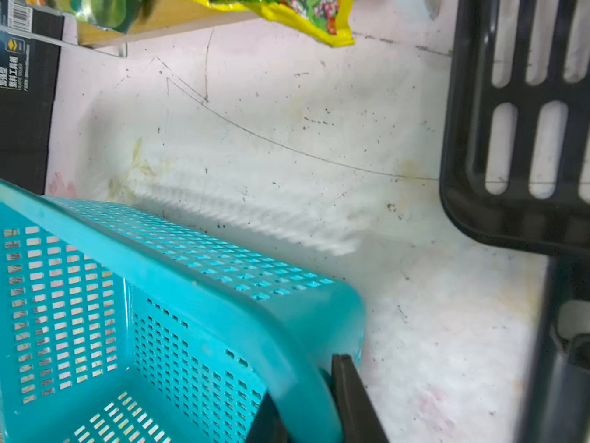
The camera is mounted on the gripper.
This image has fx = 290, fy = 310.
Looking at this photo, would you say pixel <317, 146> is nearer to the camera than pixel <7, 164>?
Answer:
yes
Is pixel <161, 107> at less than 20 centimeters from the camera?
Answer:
no
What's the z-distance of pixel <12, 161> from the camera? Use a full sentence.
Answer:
From the viewpoint of this photo, pixel <12, 161> is 41.9 centimeters away.
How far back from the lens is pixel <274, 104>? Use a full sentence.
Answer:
In camera coordinates, pixel <274, 104> has a depth of 19.0 centimeters.
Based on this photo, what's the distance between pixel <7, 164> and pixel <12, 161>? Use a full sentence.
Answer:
As the crow flies, pixel <7, 164> to pixel <12, 161> is 0.6 centimeters.
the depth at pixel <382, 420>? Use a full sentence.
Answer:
The estimated depth of pixel <382, 420> from the camera is 17.6 centimeters.
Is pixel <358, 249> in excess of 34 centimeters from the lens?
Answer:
no
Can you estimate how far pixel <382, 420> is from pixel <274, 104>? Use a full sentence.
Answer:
The actual distance between pixel <274, 104> and pixel <382, 420> is close to 19.3 centimeters.
